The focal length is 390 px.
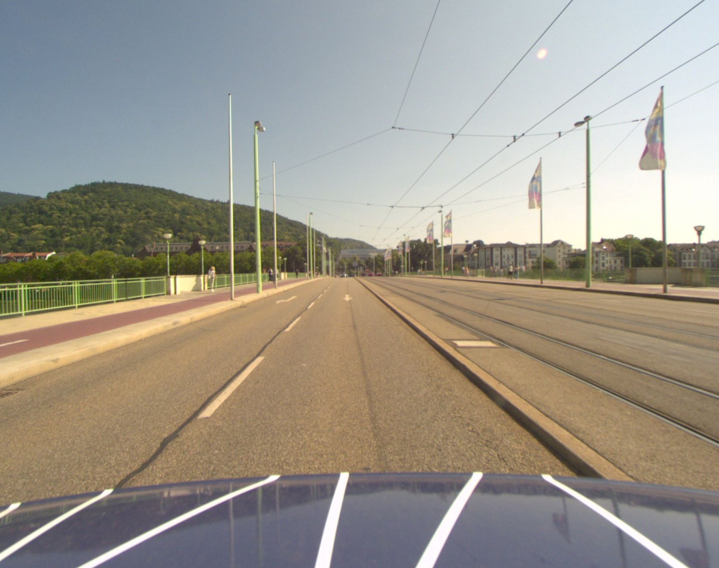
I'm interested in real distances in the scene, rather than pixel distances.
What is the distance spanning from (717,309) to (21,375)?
67.0ft

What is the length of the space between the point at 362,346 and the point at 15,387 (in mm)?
5778

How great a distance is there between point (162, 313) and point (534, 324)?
1227 centimetres

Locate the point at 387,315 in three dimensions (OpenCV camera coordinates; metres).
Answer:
(0.91, 1.08, 13.53)

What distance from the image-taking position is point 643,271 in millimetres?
27294

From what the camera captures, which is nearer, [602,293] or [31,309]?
[31,309]

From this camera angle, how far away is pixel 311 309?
1646 cm

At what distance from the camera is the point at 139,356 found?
8.00 meters

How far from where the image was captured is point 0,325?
36.2 feet

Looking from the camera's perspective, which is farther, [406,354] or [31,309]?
[31,309]

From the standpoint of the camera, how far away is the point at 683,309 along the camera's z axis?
48.5 ft

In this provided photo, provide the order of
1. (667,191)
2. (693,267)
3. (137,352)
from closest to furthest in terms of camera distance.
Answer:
1. (137,352)
2. (667,191)
3. (693,267)

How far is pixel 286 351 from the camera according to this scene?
809 cm

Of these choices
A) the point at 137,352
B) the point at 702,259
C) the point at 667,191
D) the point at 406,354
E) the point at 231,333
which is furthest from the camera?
the point at 702,259

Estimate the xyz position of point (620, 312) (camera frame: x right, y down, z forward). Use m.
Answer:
(8.79, 0.96, 13.76)

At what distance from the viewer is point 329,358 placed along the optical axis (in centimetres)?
746

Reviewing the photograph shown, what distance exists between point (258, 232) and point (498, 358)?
2031 cm

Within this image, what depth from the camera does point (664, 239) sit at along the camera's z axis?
63.3ft

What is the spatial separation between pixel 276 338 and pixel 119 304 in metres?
11.0

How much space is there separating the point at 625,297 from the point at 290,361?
20.2 m

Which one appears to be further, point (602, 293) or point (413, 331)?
point (602, 293)

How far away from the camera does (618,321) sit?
10.8m

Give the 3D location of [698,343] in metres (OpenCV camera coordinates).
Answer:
(6.55, 1.16, 7.95)
